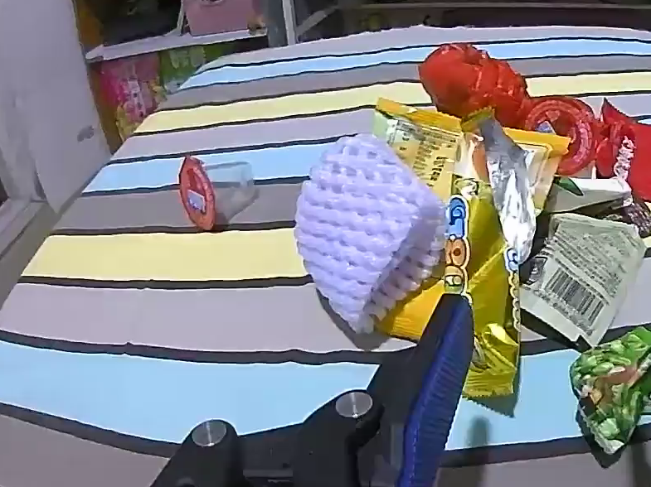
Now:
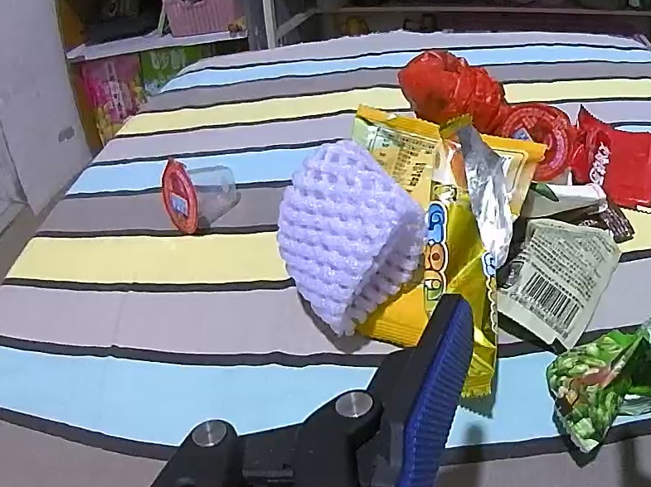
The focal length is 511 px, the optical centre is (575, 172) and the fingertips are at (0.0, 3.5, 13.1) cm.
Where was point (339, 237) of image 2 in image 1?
[358, 232]
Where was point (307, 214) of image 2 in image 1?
[325, 209]
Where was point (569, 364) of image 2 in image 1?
[593, 362]
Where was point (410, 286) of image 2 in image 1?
[430, 282]
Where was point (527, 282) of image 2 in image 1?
[550, 277]
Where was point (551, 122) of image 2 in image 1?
[574, 116]
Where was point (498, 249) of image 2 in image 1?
[521, 244]
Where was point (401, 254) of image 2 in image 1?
[422, 250]
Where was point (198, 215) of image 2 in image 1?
[216, 212]
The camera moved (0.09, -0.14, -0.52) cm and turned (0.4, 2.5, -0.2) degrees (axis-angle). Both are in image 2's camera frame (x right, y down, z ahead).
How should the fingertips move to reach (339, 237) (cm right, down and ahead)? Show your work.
In image 1: (358, 232)
Lens distortion: too large to triangulate
Depth by eye ~ 18.7 cm
Right of the camera ~ -9.4 cm
Down from the camera ~ 2.6 cm
From the fingertips = (right, down, depth) - fingertips = (-9.4, 2.6, 18.7) - (0.0, 3.5, 13.1) = (-9.4, -0.9, 5.6) cm
Between the fingers? no
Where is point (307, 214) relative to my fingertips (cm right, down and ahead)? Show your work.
In image 1: (325, 209)
Lens distortion: too large to triangulate
Depth by eye ~ 18.9 cm
Right of the camera ~ -11.1 cm
Down from the camera ~ 1.8 cm
From the fingertips = (right, down, depth) - fingertips = (-11.1, 1.8, 18.9) - (0.0, 3.5, 13.1) = (-11.1, -1.7, 5.8) cm
Between the fingers? no
